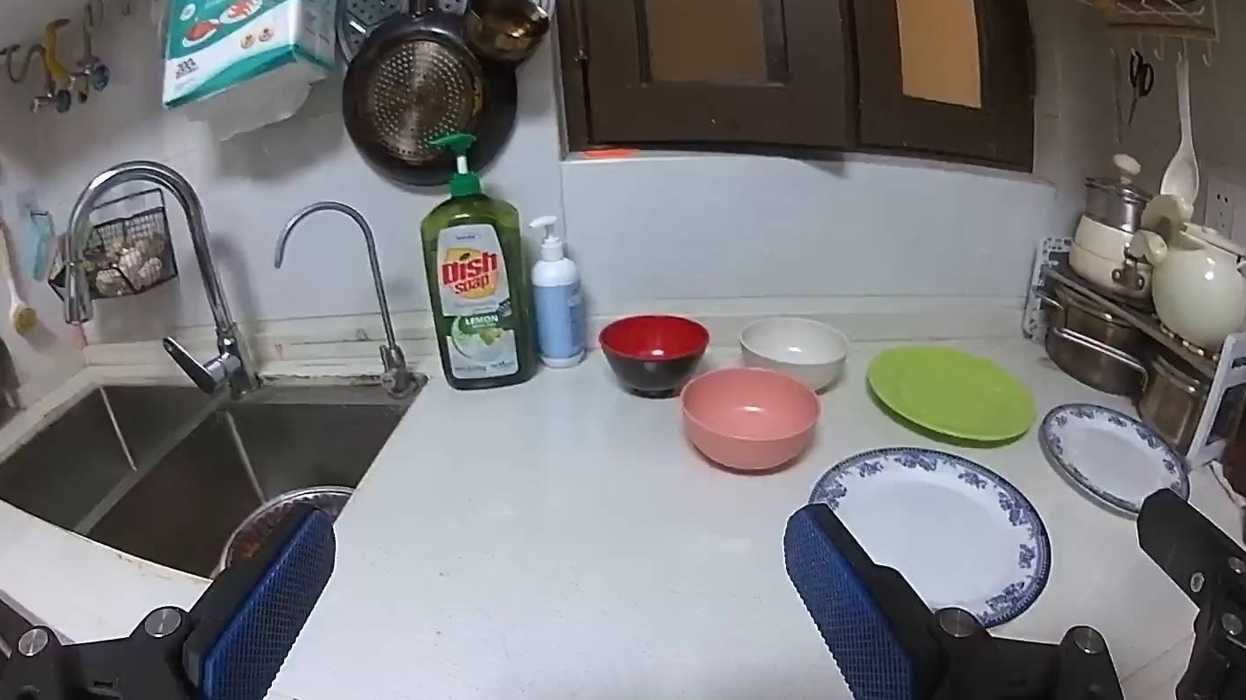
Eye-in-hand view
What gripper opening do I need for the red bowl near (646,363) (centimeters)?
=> Something like 10.0 cm.
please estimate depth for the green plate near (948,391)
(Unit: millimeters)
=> It's about 529 mm away.
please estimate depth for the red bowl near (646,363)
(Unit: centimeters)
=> I'd estimate 55.0 cm.
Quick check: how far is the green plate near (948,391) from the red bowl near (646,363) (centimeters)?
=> Just about 37.5 cm.
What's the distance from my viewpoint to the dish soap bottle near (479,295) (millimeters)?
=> It's 600 mm away.
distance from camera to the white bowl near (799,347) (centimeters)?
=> About 62.3 cm.
